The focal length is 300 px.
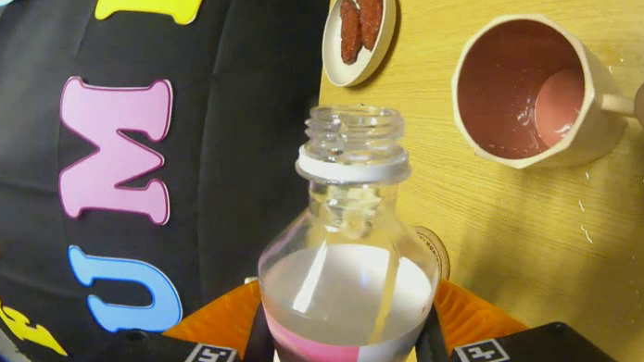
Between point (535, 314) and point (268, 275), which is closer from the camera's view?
point (268, 275)

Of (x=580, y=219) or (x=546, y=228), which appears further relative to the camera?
(x=546, y=228)

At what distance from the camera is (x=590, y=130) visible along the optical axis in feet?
0.331

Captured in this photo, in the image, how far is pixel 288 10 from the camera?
0.678 m

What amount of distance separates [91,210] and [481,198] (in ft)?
2.532

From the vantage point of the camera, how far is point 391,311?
0.083 metres

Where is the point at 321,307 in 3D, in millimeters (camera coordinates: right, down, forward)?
(-1, 44, 85)

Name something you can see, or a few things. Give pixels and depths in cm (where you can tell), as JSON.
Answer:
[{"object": "small white dish", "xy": [359, 28], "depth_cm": 42.7}, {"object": "round coaster", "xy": [435, 249]}, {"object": "cream cup", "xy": [531, 93], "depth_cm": 16.8}, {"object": "clear plastic bottle", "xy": [345, 269]}]

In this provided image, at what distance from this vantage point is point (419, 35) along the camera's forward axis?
32.8 cm

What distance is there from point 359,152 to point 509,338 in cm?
8.2

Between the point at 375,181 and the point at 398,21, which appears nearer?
the point at 375,181

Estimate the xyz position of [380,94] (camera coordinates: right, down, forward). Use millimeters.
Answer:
(84, -143, 418)

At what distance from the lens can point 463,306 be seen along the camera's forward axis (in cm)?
10.0

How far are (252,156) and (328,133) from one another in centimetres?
63.2

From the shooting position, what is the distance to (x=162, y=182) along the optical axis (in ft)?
2.061

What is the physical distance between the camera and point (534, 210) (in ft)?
0.653

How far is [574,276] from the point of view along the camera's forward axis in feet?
0.514

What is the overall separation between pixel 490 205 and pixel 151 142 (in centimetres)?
66.5
